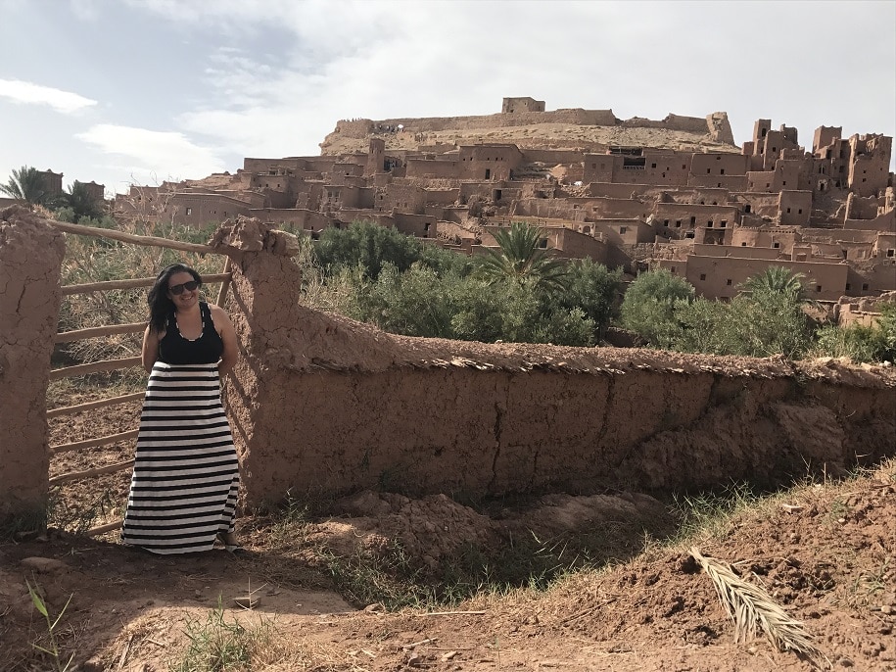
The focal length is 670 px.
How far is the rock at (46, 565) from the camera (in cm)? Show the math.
Endpoints: (20, 562), (66, 567)
Real size ~ 20.7 cm
Size in pixels = sqrt((66 - 20)**2 + (567 - 562)**2) = 46 px
Distance from the camera = focal length * real size / size in pixels = 670 * 20.7 / 46 = 301.5 cm
